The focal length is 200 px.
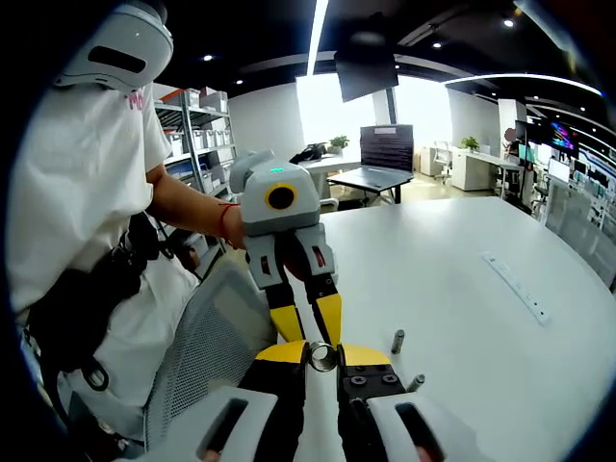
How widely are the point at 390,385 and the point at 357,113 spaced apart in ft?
15.091

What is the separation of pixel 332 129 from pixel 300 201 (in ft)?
14.084

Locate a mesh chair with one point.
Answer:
(207,347)

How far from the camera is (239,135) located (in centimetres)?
364.3

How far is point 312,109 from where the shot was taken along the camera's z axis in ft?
11.511

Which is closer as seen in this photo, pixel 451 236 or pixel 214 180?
pixel 451 236

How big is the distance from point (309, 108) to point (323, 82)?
2.248 feet

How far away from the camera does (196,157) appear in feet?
5.288

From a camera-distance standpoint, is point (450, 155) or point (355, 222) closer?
point (355, 222)

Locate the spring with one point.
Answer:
[322,357]

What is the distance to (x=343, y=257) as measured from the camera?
0.561 meters

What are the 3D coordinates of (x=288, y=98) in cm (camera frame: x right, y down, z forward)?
(-59.2, -299.8, 334.9)

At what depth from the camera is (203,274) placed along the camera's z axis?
1.598 m

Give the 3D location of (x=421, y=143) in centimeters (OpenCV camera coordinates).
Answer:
(245.0, -240.3, 394.1)

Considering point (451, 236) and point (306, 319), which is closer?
point (306, 319)

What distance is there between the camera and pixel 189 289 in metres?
0.285

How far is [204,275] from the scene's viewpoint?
168.0 cm

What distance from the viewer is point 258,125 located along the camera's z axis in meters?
3.583

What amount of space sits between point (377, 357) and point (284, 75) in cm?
472.2
